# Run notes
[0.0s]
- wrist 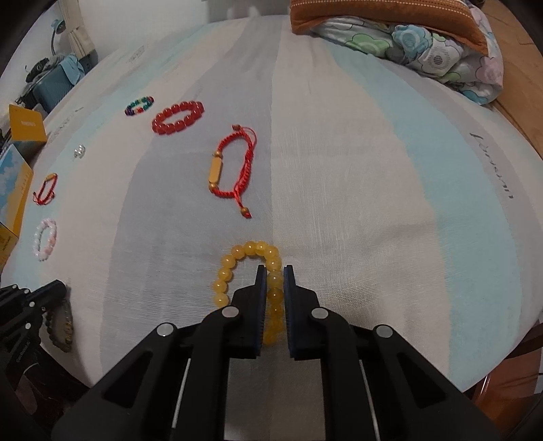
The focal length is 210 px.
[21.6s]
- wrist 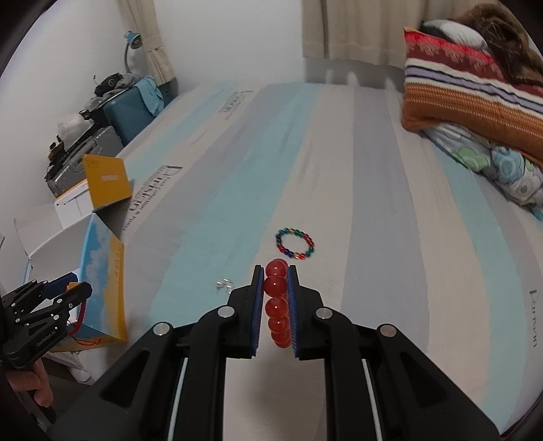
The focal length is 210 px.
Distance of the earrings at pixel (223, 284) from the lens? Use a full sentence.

The picture puts the earrings at pixel (223, 284) at a depth of 12.4 inches.

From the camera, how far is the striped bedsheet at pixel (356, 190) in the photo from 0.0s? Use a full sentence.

Looking through the camera, the striped bedsheet at pixel (356, 190) in the photo from 0.0s is about 6.7 inches away.

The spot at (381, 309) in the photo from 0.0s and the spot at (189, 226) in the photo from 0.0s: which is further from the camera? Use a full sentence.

Given the spot at (381, 309) in the photo from 0.0s and the spot at (189, 226) in the photo from 0.0s, the farther one from the lens is the spot at (189, 226) in the photo from 0.0s.

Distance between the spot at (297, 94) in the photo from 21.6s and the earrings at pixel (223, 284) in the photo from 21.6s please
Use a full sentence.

distance from the spot at (297, 94) in the photo from 21.6s to the earrings at pixel (223, 284) in the photo from 21.6s is roughly 33.5 inches

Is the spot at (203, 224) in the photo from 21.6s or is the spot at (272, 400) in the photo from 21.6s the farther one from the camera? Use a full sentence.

When the spot at (203, 224) in the photo from 21.6s and the spot at (272, 400) in the photo from 21.6s are compared by camera distance, the farther is the spot at (203, 224) in the photo from 21.6s.

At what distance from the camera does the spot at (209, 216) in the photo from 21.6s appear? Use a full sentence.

From where the picture was taken, the spot at (209, 216) in the photo from 21.6s is about 16.5 inches away.

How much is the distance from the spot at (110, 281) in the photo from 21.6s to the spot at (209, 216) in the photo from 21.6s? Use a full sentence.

The spot at (110, 281) in the photo from 21.6s and the spot at (209, 216) in the photo from 21.6s sit about 9.8 inches from each other.

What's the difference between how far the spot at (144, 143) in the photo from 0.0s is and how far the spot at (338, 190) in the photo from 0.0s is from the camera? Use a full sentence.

Along the depth axis, the spot at (144, 143) in the photo from 0.0s lies beyond the spot at (338, 190) in the photo from 0.0s by 1.7 inches.

